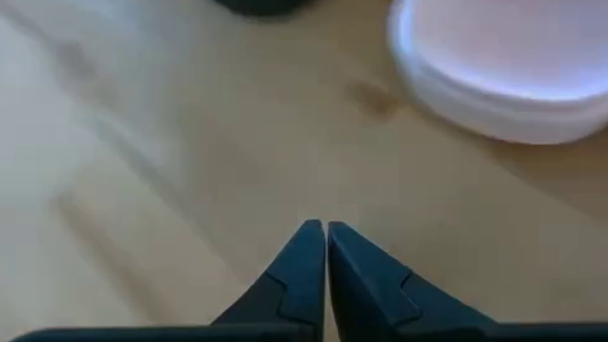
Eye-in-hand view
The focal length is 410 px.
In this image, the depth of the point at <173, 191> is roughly 180 mm.
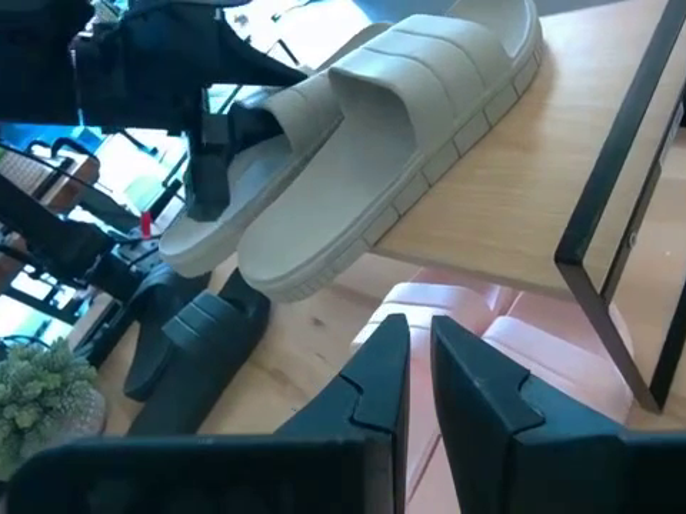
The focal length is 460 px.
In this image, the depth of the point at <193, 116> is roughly 316 mm.
